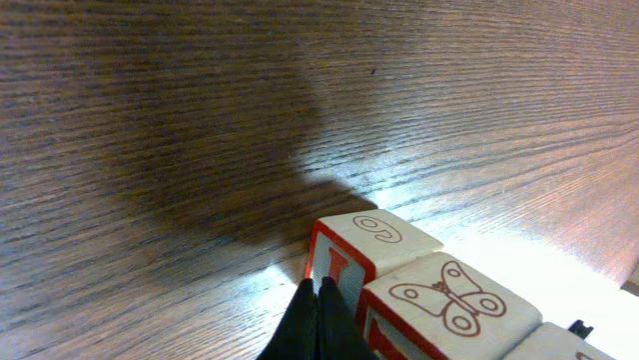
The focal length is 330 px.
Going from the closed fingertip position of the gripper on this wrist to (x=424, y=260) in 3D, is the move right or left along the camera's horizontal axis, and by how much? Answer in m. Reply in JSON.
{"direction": "right", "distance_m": 0.031}

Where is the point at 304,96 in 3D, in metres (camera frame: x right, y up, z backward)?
(-0.004, 0.023, -0.087)

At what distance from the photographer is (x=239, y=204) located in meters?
0.088

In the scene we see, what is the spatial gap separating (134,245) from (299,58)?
6.1cm

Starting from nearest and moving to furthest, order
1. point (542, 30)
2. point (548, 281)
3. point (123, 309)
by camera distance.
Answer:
point (123, 309)
point (542, 30)
point (548, 281)

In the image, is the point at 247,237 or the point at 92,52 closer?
the point at 92,52

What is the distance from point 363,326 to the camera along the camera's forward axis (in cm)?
8.0

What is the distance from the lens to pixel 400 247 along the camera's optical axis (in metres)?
0.093

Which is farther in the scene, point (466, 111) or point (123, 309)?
point (466, 111)

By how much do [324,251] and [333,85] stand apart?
0.050 meters

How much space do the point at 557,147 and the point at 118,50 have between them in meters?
0.231

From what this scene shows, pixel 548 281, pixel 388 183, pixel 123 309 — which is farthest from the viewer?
pixel 548 281

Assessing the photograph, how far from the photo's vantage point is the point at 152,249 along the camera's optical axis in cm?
7.9

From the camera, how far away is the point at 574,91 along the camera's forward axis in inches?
7.24

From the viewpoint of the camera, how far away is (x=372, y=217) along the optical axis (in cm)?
11.1

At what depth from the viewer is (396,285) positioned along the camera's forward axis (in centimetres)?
8.0

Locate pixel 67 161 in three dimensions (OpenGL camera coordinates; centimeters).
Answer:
(-5.0, 0.4, -6.3)

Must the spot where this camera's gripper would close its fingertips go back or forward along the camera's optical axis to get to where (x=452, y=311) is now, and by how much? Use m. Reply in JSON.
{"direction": "back", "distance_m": 0.022}

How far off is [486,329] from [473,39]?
9.9 cm

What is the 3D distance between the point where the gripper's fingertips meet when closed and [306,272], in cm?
1.7

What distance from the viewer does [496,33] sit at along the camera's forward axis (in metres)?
0.124

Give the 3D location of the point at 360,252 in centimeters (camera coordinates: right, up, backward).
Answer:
(1.1, -1.9, -8.8)

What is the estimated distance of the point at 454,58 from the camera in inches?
4.55

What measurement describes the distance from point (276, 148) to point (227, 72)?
2.3cm

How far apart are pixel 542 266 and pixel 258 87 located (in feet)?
0.983

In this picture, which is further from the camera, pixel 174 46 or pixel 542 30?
pixel 542 30

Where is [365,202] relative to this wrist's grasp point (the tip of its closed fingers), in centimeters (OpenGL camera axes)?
(1.7, 2.6, -2.1)
